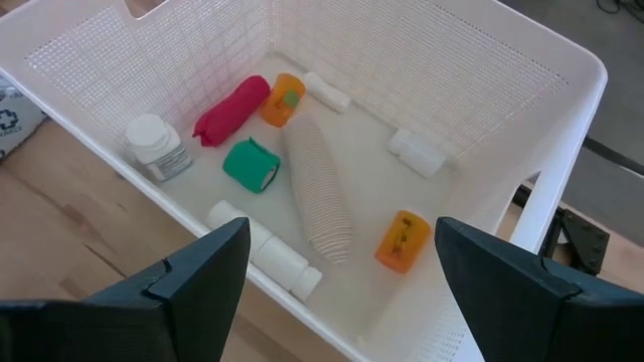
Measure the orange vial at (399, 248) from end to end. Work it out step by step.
True span ≈ 6.8 cm
Endpoints: (389, 268), (417, 216)
Apparent span = sqrt((417 - 389)^2 + (268 - 216)^2) = 59 px
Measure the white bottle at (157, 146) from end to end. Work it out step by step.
True span ≈ 7.8 cm
Endpoints: (138, 117), (176, 174)
Apparent span = sqrt((176 - 138)^2 + (174 - 117)^2) = 69 px
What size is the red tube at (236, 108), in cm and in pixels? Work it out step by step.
True span ≈ 11.6 cm
Endpoints: (200, 139), (267, 82)
Apparent span = sqrt((267 - 200)^2 + (139 - 82)^2) = 88 px
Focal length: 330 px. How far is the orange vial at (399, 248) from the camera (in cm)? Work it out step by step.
Distance from the camera = focal length * true span / apparent span = 330 * 6.8 / 59 = 38.0 cm
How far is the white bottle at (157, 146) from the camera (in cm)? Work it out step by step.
Distance from the camera = focal length * true span / apparent span = 330 * 7.8 / 69 = 37.3 cm
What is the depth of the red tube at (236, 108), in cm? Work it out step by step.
Distance from the camera = focal length * true span / apparent span = 330 * 11.6 / 88 = 43.5 cm
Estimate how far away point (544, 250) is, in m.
0.41
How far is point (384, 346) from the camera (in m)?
0.32
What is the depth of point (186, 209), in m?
0.39
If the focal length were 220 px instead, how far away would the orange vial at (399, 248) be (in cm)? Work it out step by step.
Distance from the camera = focal length * true span / apparent span = 220 * 6.8 / 59 = 25.4 cm
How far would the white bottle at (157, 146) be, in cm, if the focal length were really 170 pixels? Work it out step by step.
Distance from the camera = focal length * true span / apparent span = 170 * 7.8 / 69 = 19.2 cm
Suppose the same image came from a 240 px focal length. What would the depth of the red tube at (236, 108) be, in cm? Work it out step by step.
Distance from the camera = focal length * true span / apparent span = 240 * 11.6 / 88 = 31.6 cm
